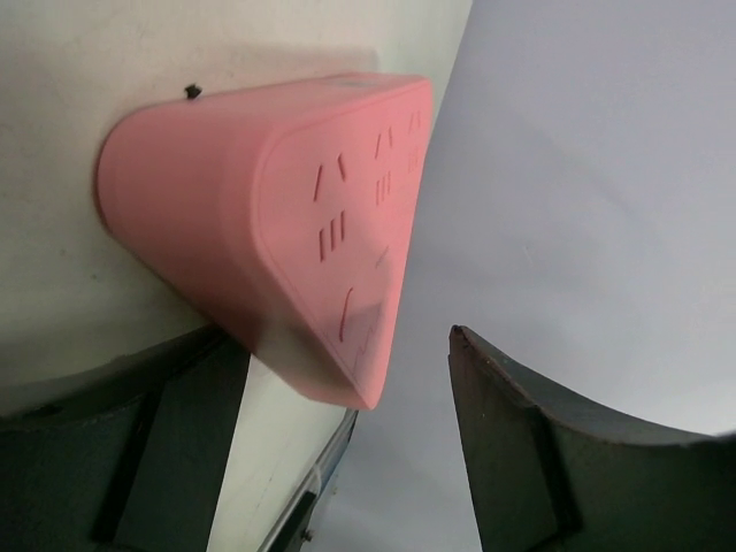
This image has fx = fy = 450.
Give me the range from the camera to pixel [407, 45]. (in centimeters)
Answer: 24.9 cm
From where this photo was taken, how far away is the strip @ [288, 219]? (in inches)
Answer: 3.1 in
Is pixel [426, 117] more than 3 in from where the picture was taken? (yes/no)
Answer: Yes
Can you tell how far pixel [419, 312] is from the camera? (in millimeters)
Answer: 553 mm
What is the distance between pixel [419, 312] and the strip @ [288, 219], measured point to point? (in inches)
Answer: 19.0 in
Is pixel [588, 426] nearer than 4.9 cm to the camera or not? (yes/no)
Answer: No
